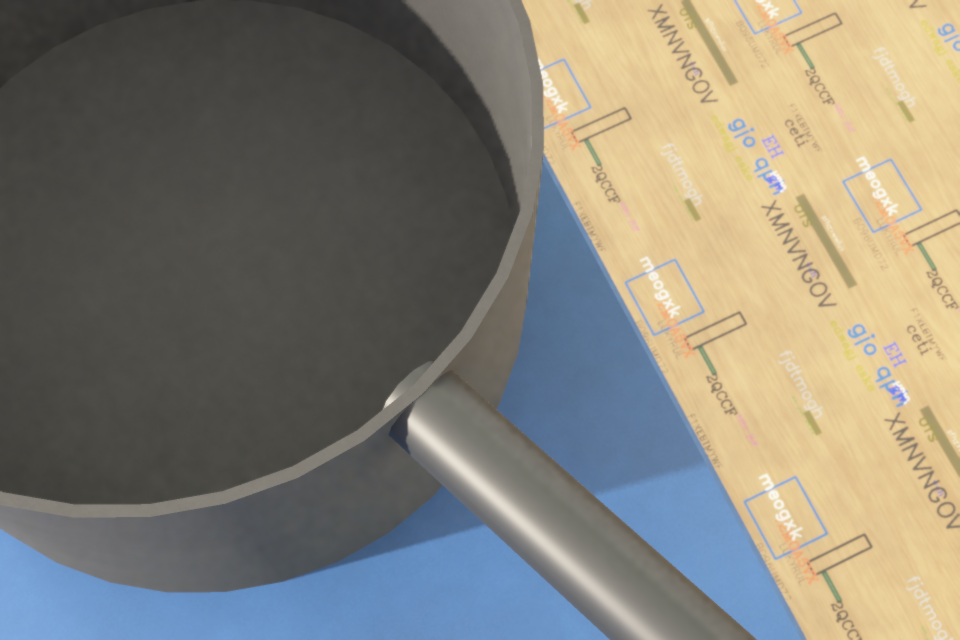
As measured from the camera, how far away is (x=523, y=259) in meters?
0.444

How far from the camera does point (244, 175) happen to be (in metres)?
0.550

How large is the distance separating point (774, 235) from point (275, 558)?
0.803 metres

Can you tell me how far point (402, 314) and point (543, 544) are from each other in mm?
155

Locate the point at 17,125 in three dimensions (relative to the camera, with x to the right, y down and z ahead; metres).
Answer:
(-0.145, -0.061, 0.557)

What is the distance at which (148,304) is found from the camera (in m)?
0.537

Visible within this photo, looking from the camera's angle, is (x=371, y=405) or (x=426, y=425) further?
(x=371, y=405)

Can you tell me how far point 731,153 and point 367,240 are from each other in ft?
2.439

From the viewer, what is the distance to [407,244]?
1.778ft

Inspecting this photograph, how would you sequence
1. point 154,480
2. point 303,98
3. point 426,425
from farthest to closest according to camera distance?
point 303,98, point 154,480, point 426,425

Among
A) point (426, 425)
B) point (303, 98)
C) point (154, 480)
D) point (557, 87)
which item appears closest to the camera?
point (426, 425)

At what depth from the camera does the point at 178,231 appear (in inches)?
21.43

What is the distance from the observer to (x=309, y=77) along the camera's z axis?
0.561 meters

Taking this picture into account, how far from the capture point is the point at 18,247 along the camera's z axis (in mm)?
543

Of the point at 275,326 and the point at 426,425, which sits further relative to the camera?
the point at 275,326

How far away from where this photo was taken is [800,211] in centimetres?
123.4

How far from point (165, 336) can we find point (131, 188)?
0.050 m

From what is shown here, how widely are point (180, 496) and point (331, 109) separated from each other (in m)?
0.131

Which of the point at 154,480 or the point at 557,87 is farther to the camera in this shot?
the point at 557,87

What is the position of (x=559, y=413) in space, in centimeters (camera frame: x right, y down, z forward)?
(2.4, 2.8, 52.8)

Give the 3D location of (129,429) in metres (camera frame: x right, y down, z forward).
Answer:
(-0.104, 0.032, 0.524)

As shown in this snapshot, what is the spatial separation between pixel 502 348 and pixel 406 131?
0.356 ft

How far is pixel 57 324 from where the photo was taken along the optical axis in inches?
21.07
